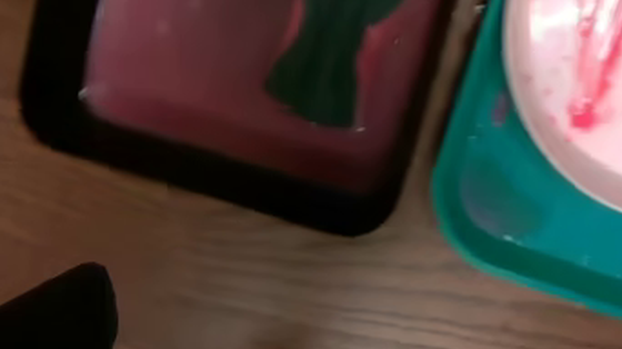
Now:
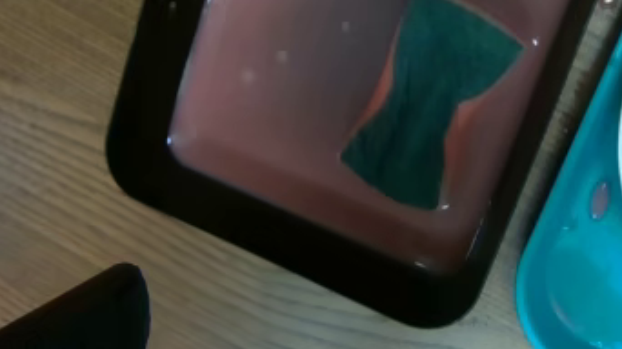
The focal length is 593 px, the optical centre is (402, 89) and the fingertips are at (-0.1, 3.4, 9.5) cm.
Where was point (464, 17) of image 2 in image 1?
out of view
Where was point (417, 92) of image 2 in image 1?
[328, 21]
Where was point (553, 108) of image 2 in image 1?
[448, 26]
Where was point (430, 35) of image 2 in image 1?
out of view
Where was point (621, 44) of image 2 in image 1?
out of view
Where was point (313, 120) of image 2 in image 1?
[231, 61]
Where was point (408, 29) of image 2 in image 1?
out of view
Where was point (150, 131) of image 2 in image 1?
[63, 89]
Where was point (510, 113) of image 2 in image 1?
[413, 35]
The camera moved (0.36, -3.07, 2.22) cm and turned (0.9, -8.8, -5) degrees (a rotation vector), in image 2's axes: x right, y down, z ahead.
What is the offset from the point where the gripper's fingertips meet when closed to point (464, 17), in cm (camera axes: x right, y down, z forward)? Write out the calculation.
In image 1: out of view, so can't triangulate
Depth ~ 25.0 cm
Right of the camera = (x - centre x) * depth / focal length = (464 - 402) * 25.0 / 593 = 2.6 cm
Down from the camera = (y - centre y) * depth / focal length = (17 - 89) * 25.0 / 593 = -3.0 cm
From the fingertips = (right, down, depth) - fingertips = (2.6, -3.0, 25.0) - (-0.1, 3.4, 9.5) = (2.7, -6.4, 15.5) cm
Would the fingertips close on that exact spot? no
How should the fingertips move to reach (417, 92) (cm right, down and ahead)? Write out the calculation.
In image 1: (328, 21)
Lens distortion: small
With the camera's turn undone = (328, 21) rotated by (-0.9, 8.8, 5) degrees = (425, 29)
Disparity in y = 29 - 92 = -63 px
Pixels from centre = 29 - 89 = -60 px
Depth = (focal length * move down - pixels from centre * move ahead) / disparity = (593 * (-3.07) - (-60) * 2.22) / (-63) = (-1820.51 - (-133.2)) / (-63) = -1687.31 / (-63) = 26.8 cm
Right of the camera = (x - centre x) * depth / focal length = (417 - 402) * 26.8 / 593 = 0.7 cm
Down from the camera = (y - centre y) * depth / focal length = (92 - 89) * 26.8 / 593 = 0.1 cm
From the fingertips = (right, down, depth) - fingertips = (0.7, 0.1, 26.8) - (-0.1, 3.4, 9.5) = (0.8, -3.3, 17.3) cm
Would the fingertips close on that exact spot? no
